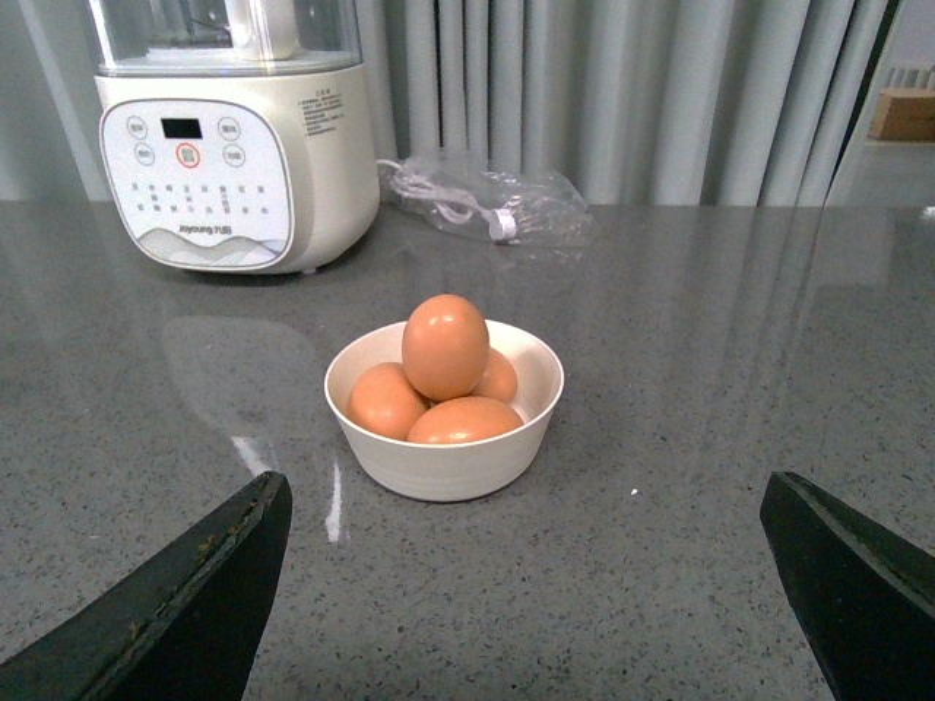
The Euclidean distance from the gripper fingertips to the round white bowl at x=446, y=460 is 15 centimeters.
